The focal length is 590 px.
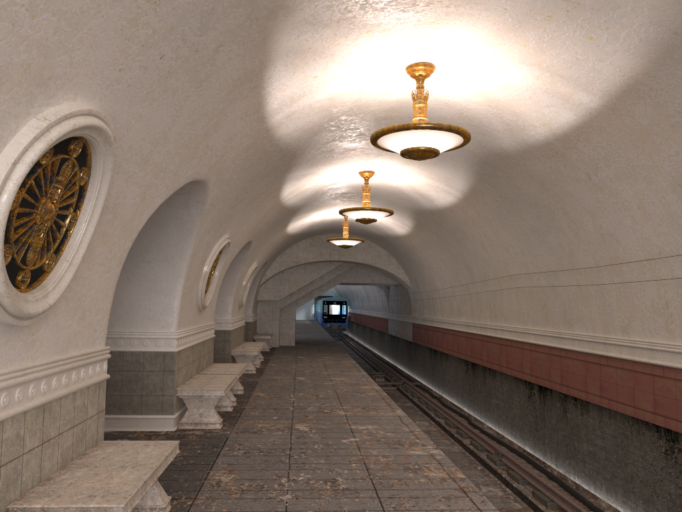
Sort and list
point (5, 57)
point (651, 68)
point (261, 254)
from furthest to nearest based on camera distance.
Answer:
point (261, 254) → point (651, 68) → point (5, 57)

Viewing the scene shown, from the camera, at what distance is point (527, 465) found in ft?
32.3

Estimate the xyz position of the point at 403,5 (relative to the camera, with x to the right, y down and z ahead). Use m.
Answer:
(0.49, -1.99, 4.69)

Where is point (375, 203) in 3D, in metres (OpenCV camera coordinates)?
(0.82, -1.24, 13.82)

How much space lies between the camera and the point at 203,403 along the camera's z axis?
753 cm

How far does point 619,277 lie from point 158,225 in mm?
5652

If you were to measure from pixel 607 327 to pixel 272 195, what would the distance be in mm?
5498

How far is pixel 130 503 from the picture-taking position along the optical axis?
11.0 feet

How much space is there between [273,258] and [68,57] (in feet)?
53.5

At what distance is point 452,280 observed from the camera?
14.9 metres

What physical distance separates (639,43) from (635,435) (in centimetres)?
486

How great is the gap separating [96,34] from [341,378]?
35.0 ft

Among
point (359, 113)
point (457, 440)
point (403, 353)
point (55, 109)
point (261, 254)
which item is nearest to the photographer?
point (55, 109)

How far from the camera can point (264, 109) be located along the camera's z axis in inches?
228

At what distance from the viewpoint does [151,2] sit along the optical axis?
3.02 m

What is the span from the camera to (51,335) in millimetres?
3653

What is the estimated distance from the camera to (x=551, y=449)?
9.66 meters

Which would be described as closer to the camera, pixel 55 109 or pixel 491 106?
pixel 55 109

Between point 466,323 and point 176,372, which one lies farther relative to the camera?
point 466,323

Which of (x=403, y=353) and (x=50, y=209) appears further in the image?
(x=403, y=353)

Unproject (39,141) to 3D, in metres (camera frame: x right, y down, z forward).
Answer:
(-1.40, -0.53, 2.74)

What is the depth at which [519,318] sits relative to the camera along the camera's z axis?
10.8m

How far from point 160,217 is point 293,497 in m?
3.64
